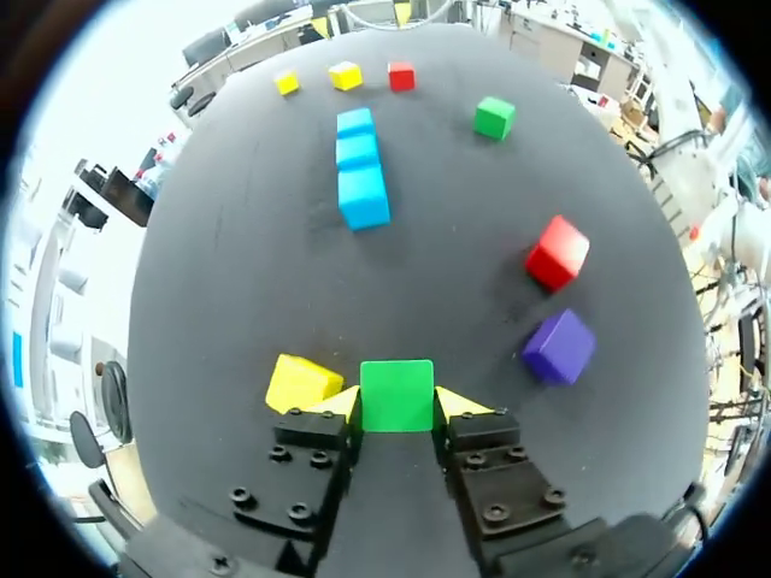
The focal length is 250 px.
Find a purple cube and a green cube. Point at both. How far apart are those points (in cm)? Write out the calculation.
Purple cube: at (560, 348), depth: about 11.1 cm
Green cube: at (398, 388), depth: about 9.7 cm
Difference across the image: about 8.6 cm
Depth difference = 11.1 - 9.7 = 1.4 cm
Straight-line distance = sqrt(difference across the image^2 + depth difference^2) = sqrt(8.6^2 + 1.4^2) = 8.7 cm
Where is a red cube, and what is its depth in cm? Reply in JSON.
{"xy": [555, 259], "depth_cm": 12.8}
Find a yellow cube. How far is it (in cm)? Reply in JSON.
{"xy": [301, 384], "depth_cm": 11.9}
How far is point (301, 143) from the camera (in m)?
0.218
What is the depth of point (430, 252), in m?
0.167
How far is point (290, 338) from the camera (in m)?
0.158
